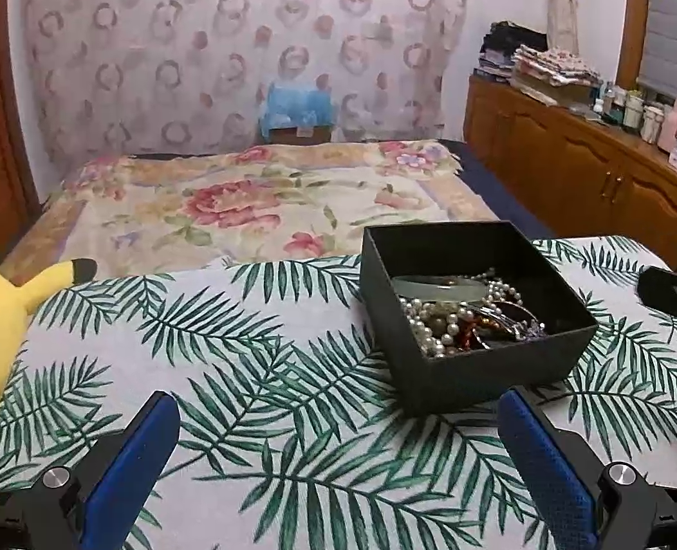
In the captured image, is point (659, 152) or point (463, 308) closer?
point (463, 308)

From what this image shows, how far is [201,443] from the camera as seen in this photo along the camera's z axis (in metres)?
0.204

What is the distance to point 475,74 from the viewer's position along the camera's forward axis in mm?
1968

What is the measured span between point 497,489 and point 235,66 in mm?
2024

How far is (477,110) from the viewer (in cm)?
202.1

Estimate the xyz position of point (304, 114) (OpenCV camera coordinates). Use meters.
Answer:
(-0.170, -0.810, 1.875)

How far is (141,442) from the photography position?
8.2cm

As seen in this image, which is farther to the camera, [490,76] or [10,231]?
[490,76]

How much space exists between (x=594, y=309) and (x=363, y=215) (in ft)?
2.467

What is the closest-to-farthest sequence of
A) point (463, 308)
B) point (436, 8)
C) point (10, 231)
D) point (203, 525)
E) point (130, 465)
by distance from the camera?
1. point (130, 465)
2. point (203, 525)
3. point (463, 308)
4. point (10, 231)
5. point (436, 8)

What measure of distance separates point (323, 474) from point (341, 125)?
6.679 ft

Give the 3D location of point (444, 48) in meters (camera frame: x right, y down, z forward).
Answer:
(0.574, -1.236, 1.850)

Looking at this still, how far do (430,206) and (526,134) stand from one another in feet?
3.252

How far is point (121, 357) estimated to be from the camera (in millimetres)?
247

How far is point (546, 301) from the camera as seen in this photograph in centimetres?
26.5

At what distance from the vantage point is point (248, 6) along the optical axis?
5.126 ft

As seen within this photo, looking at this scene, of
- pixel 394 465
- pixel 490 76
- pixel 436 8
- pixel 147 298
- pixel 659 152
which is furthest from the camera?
pixel 490 76

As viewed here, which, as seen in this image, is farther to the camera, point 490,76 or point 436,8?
point 490,76

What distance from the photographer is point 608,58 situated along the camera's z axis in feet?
4.642

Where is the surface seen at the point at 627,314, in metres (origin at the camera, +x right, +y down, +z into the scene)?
(0.277, 0.037, 0.304)

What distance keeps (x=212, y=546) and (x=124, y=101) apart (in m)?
2.090

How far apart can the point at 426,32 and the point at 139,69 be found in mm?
1484

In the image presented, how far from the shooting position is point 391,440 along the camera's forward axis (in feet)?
0.700
